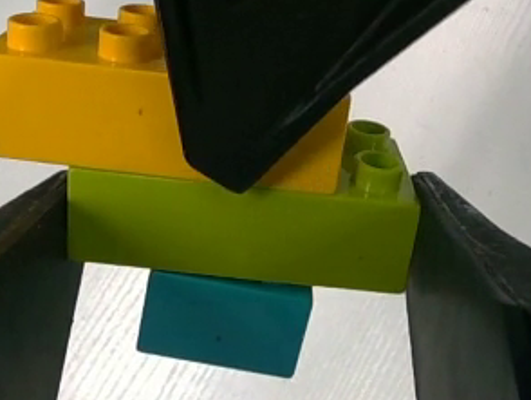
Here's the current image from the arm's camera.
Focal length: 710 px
- Were the photo printed and hung upside down on a wall, which of the green brick at (x=233, y=230) or the yellow brick at (x=71, y=100) would be seen nearer the floor?
[A] the yellow brick
[B] the green brick
- A
- Always grabbing the leftmost remaining item in view, which of the yellow brick at (x=71, y=100) or the cyan brick at (x=221, y=321) gets picked second?
[A] the cyan brick
[B] the yellow brick
- A
- To line the cyan brick at (x=221, y=321) up horizontally with the yellow brick at (x=71, y=100) in the image, which way should it slide, left or right?
[A] left
[B] right
- A
- After mirroring the image left-to-right, which would appear higher, the cyan brick at (x=221, y=321) or the yellow brick at (x=71, y=100)?
[A] the yellow brick
[B] the cyan brick
- A
